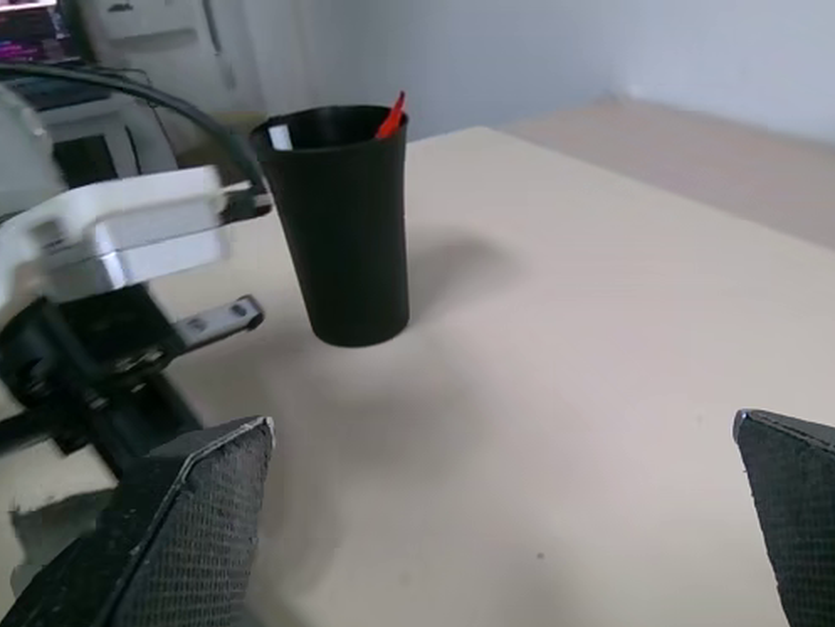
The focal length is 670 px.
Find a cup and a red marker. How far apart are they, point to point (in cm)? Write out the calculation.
Cup: pixel (343, 219), depth ≈ 32.3 cm
Red marker: pixel (392, 115), depth ≈ 32.8 cm
Gap in the image plane ≈ 5.8 cm
Depth gap = 32.8 − 32.3 = 0.5 cm
Distance = √(gap in the image plane² + depth gap²) = √(5.8² + 0.5²) = 5.8 cm
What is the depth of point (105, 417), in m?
0.219
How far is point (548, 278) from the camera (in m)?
0.418
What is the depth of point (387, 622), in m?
0.226
